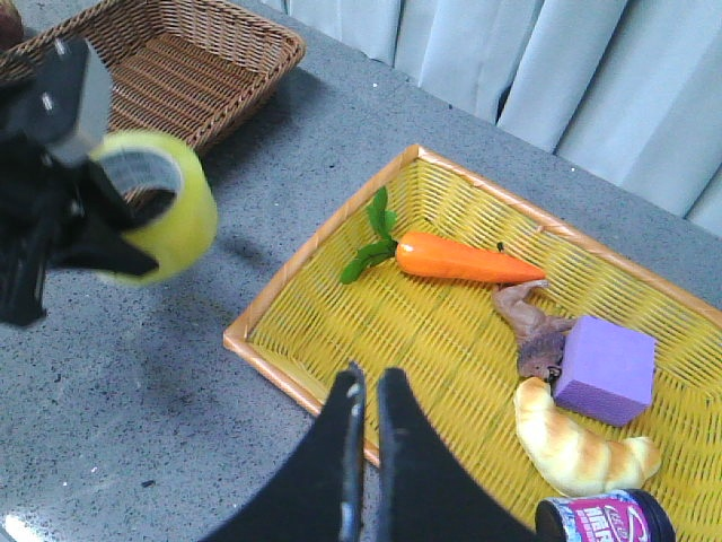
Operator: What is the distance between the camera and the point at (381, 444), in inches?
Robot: 3.4 inches
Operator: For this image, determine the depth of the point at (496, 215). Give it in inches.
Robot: 21.0 inches
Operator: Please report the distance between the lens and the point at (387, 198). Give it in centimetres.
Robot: 53.2 centimetres
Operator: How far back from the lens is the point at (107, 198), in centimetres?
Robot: 34.6 centimetres
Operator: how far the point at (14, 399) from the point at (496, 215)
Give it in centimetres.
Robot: 44.0 centimetres
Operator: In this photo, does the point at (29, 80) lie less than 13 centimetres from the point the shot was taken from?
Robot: Nope
